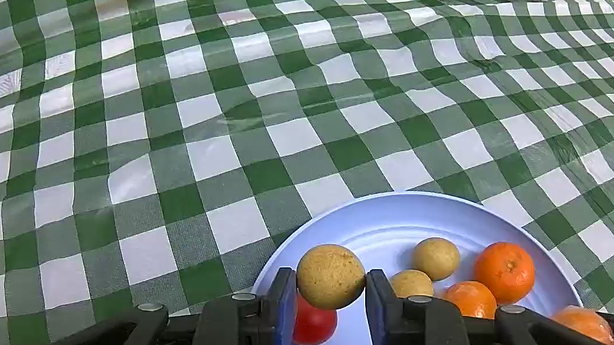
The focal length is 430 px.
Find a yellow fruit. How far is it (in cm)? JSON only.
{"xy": [330, 273], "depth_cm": 14.3}
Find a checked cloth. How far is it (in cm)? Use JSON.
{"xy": [173, 26], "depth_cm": 38.3}
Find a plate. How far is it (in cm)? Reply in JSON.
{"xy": [381, 226], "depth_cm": 26.2}
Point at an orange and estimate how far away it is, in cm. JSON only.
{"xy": [503, 268], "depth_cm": 22.8}
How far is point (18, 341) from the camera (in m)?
0.19
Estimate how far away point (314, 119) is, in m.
0.33
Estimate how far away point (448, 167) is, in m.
0.31
